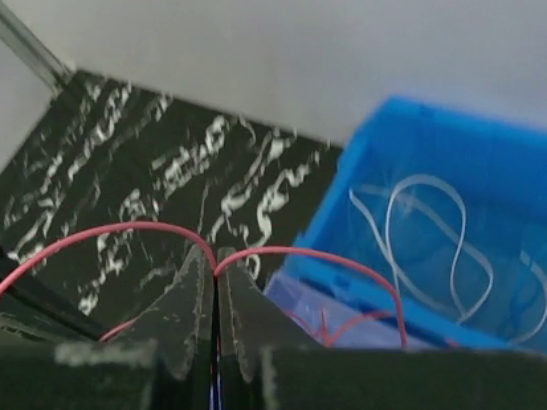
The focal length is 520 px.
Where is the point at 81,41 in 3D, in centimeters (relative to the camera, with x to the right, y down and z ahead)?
(-23.7, -20.2, 61.3)

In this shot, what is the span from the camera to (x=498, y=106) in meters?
0.358

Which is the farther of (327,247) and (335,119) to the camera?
(335,119)

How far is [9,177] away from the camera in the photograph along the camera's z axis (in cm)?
64.2

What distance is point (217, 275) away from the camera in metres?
0.116

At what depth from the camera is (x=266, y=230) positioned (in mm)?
506

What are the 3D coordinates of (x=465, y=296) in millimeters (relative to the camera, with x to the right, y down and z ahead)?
(150, 72, 427)

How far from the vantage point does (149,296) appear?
1.669ft

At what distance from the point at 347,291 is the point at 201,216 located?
0.753 ft

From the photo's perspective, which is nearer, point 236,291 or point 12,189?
point 236,291

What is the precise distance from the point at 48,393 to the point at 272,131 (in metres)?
0.533

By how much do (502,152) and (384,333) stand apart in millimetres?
151

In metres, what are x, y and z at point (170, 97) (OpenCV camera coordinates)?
(-0.127, -0.132, 0.622)

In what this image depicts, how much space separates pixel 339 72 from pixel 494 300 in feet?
0.704

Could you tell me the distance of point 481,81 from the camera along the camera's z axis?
34.4 cm

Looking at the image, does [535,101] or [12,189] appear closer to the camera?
[535,101]

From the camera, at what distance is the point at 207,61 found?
499 millimetres

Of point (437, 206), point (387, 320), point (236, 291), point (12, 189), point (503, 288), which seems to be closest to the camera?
point (236, 291)

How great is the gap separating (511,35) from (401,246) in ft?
0.679

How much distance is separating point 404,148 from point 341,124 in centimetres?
7.4

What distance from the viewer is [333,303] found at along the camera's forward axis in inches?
15.08

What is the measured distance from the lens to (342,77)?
41.5cm

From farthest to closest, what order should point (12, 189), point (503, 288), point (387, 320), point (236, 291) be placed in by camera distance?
point (12, 189)
point (503, 288)
point (387, 320)
point (236, 291)
